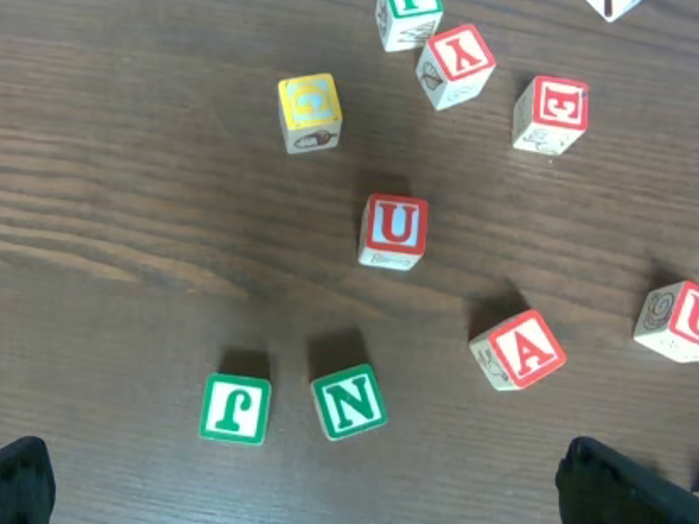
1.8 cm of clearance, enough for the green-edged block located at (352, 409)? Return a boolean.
false
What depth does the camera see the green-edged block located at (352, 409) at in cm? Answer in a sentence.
That's 25.6 cm.
